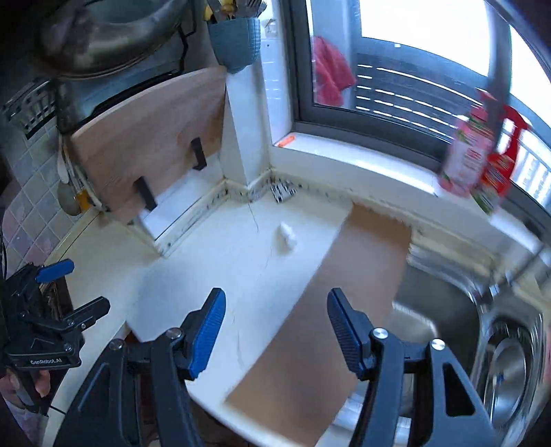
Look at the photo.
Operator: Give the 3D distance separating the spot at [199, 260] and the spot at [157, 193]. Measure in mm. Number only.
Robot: 171
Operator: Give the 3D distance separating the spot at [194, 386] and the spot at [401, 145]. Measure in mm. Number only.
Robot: 685
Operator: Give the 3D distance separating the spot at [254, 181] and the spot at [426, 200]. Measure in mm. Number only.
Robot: 432
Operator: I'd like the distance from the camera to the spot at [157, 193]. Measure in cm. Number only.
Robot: 37.5
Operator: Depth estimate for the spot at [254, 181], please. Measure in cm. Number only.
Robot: 54.3
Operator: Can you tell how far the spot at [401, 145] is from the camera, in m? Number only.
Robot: 0.433
